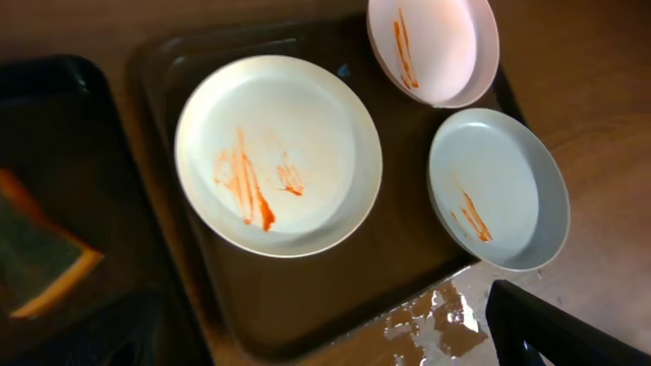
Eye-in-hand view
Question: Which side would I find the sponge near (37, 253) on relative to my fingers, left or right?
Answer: I'd say left.

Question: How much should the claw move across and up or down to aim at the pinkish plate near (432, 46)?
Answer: Move the gripper 12.7 cm to the right and 4.6 cm up.

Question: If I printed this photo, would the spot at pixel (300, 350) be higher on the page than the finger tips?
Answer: No.

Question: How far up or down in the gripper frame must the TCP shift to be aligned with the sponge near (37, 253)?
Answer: The TCP, moving up or down in the end effector's frame to center on the sponge near (37, 253), needs to go 6.4 cm down.

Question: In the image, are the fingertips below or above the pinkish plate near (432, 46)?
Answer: The fingertips appear below the pinkish plate near (432, 46) in the image.

